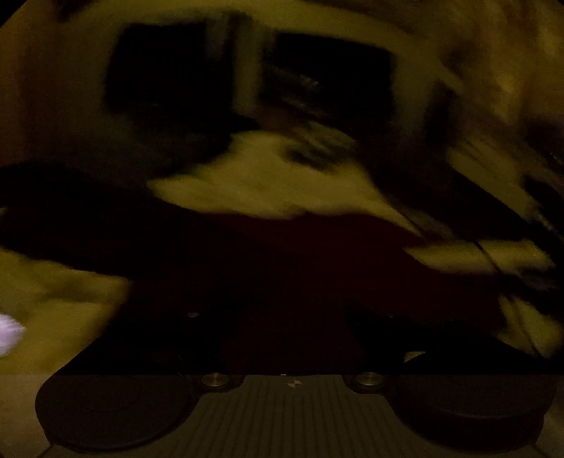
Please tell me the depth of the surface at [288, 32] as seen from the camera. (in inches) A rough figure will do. 70
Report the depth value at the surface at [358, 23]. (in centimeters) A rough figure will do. 186
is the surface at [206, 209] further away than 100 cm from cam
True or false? False.
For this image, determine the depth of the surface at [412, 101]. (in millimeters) 2154
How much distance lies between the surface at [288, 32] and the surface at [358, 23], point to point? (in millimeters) 752
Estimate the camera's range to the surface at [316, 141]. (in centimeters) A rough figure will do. 99
